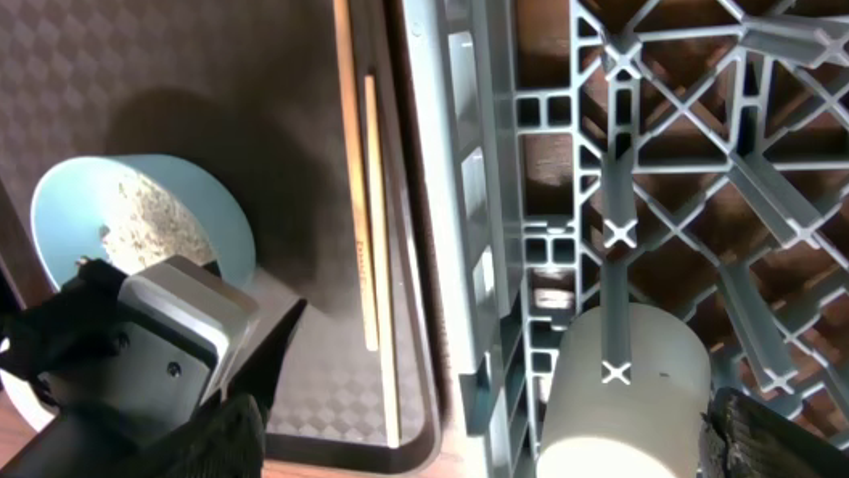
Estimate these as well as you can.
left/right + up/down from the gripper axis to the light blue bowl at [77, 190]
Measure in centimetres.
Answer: left: 22.6 cm, down: 2.2 cm
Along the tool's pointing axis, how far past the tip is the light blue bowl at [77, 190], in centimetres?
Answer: approximately 20.6 cm
